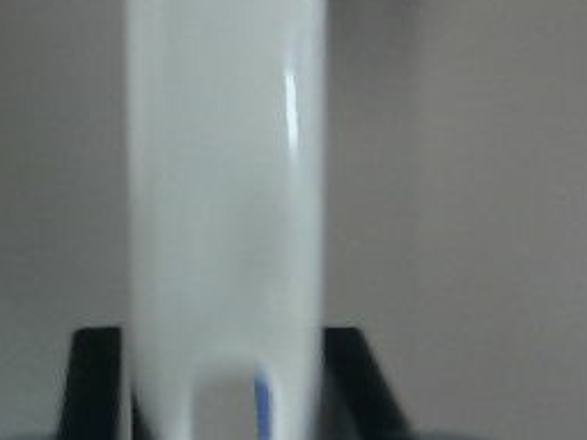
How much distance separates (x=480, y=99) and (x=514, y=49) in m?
0.014

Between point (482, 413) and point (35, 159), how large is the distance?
0.155 m

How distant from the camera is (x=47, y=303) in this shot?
0.882 feet

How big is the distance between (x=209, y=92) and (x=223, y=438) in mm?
55

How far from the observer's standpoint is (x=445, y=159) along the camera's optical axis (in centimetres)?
26.0

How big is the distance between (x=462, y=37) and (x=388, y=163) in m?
0.036

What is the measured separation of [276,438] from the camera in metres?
0.156

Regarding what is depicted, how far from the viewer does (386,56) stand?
0.783ft

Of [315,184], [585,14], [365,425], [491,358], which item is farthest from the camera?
[491,358]

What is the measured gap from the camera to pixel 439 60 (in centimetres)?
24.2

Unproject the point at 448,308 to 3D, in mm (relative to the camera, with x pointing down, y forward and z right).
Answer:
(23, 293, 40)

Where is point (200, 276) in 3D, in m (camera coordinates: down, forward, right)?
(0.009, 0.170, -0.015)

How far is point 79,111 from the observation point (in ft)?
0.767

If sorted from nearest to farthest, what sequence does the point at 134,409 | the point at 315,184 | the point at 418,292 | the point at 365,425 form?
the point at 365,425 < the point at 134,409 < the point at 315,184 < the point at 418,292

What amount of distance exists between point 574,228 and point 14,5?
151mm

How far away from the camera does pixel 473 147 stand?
26.0cm

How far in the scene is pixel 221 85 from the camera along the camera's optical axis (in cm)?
16.5

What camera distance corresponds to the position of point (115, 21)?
0.726ft

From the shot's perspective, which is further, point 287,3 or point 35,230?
point 35,230

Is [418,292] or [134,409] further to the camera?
[418,292]

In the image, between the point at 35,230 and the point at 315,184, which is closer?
the point at 315,184

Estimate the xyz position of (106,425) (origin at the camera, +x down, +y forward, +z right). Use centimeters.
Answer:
(2.4, 12.5, -2.2)
